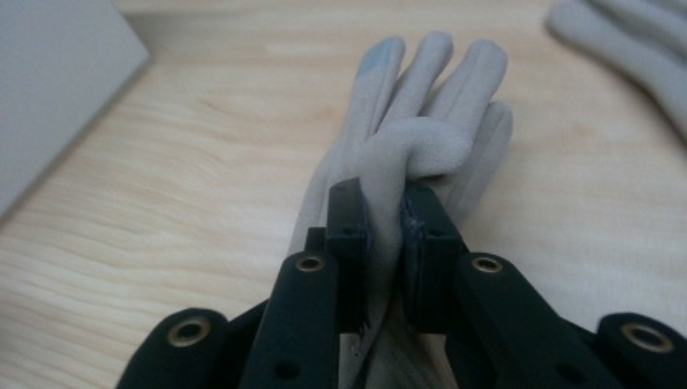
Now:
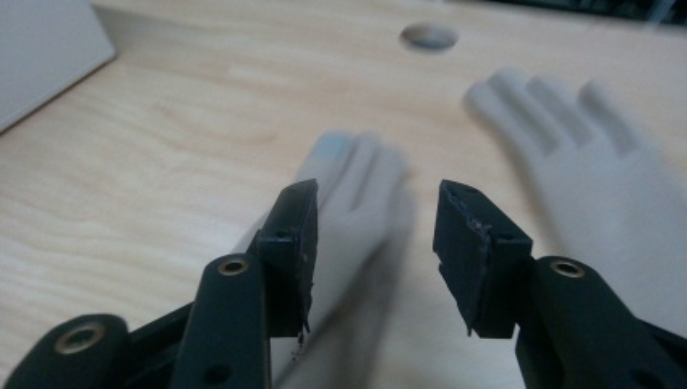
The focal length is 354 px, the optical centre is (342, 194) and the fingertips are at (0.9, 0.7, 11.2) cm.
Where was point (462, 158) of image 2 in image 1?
[557, 95]
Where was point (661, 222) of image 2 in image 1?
out of view
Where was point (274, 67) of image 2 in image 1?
[313, 36]
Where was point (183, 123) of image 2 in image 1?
[232, 114]
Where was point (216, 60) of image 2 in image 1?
[251, 42]
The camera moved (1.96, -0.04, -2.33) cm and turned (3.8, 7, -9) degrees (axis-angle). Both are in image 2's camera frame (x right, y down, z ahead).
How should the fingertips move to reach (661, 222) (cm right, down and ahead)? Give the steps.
Same point in image 1: out of view, so can't triangulate
Depth ≈ 18.5 cm
Right of the camera ≈ 16.9 cm
Down from the camera ≈ 1.5 cm
From the fingertips = (right, down, depth) - fingertips = (16.9, 1.5, 18.5) - (0.9, 0.7, 11.2) = (16.0, 0.8, 7.3) cm
Would the fingertips close on that exact spot? no
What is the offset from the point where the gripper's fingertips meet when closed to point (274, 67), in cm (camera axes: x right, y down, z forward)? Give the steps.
Same point in image 1: (313, 36)
Lens distortion: small
With the camera's turn undone = (313, 36) rotated by (-3.8, -7, 9) degrees = (294, 56)
Parallax in x = 294 - 274 = 20 px
Pixels from centre = 294 - 342 = -48 px
Depth = (focal length · move right - pixels from centre · move ahead) / parallax = (354 · 1.96 - (-48) · (-2.33)) / 20 = (693.84 - 111.84) / 20 = 582 / 20 = 29.1 cm
Right of the camera = (x - centre x) · depth / focal length = (274 - 342) · 29.1 / 354 = -5.6 cm
Down from the camera = (y - centre y) · depth / focal length = (67 - 194) · 29.1 / 354 = -10.4 cm
From the fingertips = (right, down, depth) - fingertips = (-5.6, -10.4, 29.1) - (0.9, 0.7, 11.2) = (-6.5, -11.1, 17.9) cm
Would the fingertips close on that exact spot? no
